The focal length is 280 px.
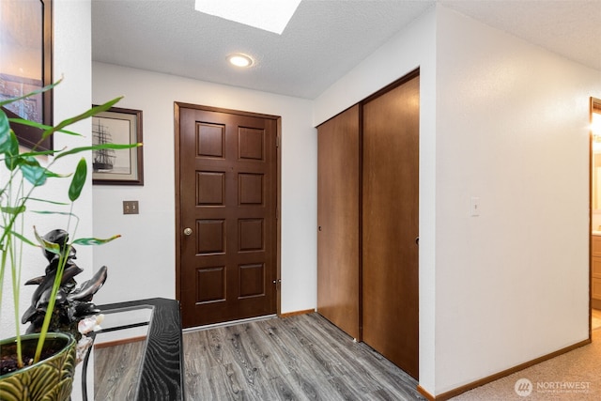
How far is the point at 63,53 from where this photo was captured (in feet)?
3.69

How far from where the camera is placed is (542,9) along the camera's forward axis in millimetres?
1568

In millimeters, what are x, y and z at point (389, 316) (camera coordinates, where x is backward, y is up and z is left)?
(-1988, -832, -639)

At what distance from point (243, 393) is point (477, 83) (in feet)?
7.80

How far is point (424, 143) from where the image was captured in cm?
163

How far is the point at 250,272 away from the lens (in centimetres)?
272

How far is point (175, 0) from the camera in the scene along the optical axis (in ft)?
5.06

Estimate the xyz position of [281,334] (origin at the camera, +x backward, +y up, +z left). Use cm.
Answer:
(-243, -118, 17)

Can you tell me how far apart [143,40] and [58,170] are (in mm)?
1302

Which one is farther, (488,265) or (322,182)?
(322,182)

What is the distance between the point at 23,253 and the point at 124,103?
5.93 ft

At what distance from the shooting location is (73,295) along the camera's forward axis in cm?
66

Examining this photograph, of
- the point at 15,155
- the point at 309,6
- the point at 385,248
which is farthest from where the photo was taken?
the point at 385,248

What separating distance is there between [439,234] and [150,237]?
2.20 metres

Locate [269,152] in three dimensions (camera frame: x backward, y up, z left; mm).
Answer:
(-2781, 482, 307)

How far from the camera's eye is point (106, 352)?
6.95 ft

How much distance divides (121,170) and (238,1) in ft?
5.11

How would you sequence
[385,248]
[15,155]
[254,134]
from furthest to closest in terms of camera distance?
1. [254,134]
2. [385,248]
3. [15,155]

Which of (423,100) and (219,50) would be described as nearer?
(423,100)

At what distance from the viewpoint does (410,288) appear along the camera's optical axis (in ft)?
5.86

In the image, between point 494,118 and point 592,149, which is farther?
point 592,149

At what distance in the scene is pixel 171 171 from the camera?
240 cm

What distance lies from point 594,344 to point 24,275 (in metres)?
3.60
